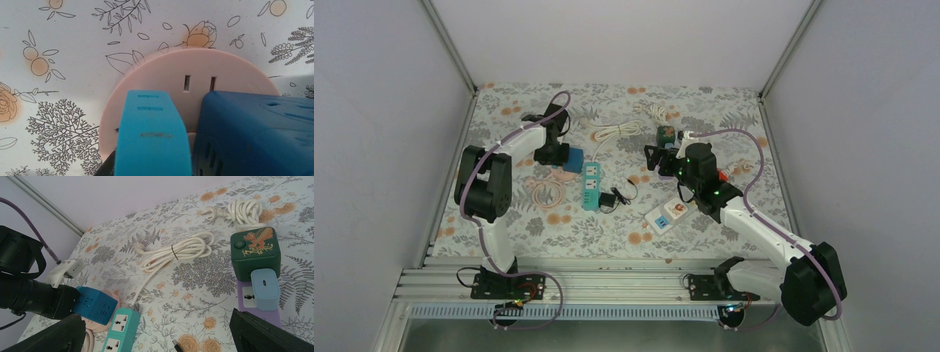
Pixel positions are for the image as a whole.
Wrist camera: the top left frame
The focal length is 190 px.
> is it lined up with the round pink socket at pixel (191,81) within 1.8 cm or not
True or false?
false
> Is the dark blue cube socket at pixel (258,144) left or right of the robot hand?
right
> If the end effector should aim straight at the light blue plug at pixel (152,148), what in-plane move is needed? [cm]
0.2 cm right; 3.5 cm up
